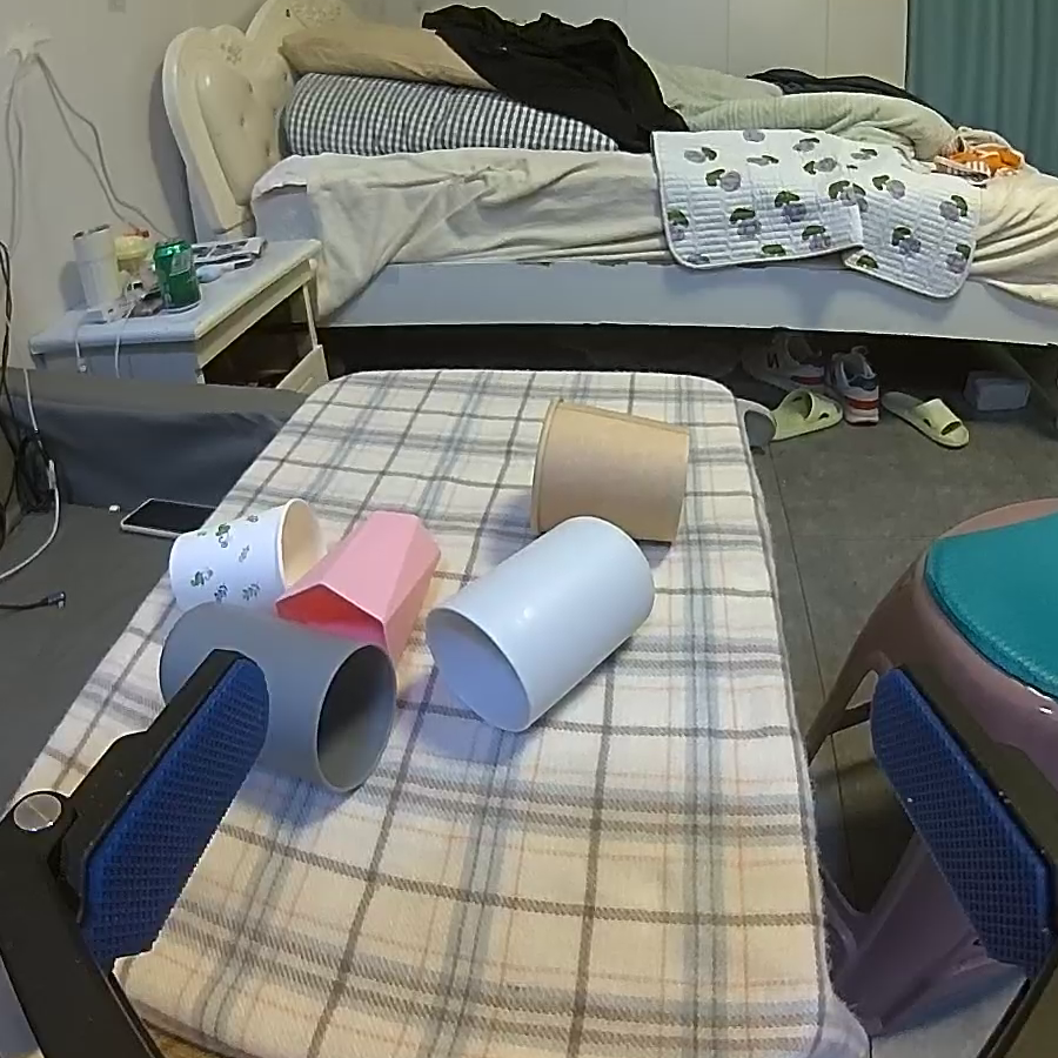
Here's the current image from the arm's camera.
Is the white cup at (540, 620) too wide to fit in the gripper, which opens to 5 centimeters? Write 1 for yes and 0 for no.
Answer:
1
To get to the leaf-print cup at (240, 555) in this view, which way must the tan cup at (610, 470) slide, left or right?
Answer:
left
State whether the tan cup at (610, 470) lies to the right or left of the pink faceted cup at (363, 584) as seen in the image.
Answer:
right
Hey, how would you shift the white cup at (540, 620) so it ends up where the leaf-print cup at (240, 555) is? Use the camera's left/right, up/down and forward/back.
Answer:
left: 17 centimeters; up: 2 centimeters; forward: 5 centimeters
